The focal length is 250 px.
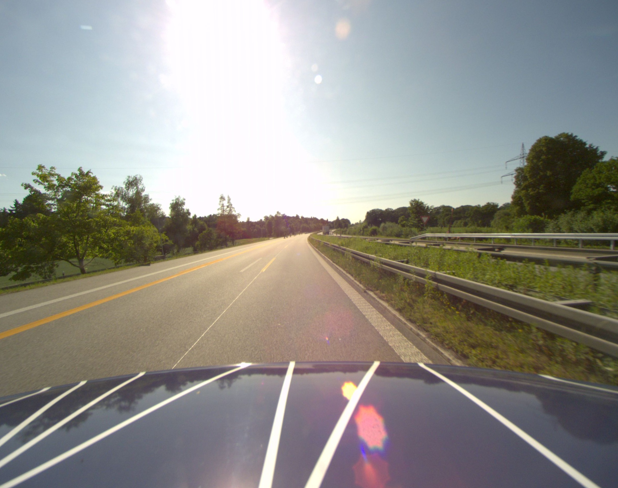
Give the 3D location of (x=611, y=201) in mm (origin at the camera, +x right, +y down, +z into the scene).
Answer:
(58687, -8485, 52855)

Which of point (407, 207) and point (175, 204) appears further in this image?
point (175, 204)

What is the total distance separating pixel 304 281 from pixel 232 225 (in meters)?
38.8

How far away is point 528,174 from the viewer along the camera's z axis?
231 ft

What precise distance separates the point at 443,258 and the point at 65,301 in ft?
31.2

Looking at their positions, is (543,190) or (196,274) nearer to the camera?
(196,274)

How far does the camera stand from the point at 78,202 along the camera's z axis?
1325 centimetres

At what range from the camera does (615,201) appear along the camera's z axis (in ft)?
172

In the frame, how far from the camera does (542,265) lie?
452 cm

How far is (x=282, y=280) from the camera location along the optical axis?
885cm

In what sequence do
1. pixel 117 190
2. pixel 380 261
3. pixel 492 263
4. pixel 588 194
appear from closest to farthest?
pixel 492 263 → pixel 380 261 → pixel 117 190 → pixel 588 194

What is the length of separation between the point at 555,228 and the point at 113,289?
25.5m

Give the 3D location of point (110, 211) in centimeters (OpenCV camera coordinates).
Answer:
(-1354, -220, 1601)

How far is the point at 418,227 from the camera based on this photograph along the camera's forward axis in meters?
42.7

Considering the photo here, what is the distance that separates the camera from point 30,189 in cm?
1200

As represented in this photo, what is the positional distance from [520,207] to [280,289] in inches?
3491

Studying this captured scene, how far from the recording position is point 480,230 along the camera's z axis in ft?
86.5

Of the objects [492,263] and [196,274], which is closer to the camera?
[492,263]

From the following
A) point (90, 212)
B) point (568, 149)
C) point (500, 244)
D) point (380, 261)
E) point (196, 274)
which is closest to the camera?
point (380, 261)

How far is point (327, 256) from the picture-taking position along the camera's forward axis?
15779 millimetres

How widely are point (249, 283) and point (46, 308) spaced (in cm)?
512

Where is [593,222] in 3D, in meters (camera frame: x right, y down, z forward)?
(17.07, -1.33, 16.28)

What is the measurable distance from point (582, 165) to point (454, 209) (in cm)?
6531
